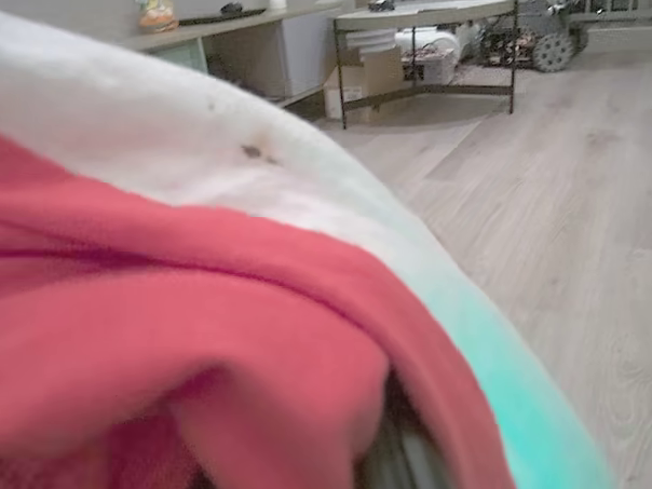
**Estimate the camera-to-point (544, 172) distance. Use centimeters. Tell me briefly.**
Point (544, 172) sits about 160 cm away.

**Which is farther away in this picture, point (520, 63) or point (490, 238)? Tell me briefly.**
Probably point (520, 63).

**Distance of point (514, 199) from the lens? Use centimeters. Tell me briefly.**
The camera is 146 cm from point (514, 199).

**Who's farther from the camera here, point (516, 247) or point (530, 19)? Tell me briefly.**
The more distant is point (530, 19).

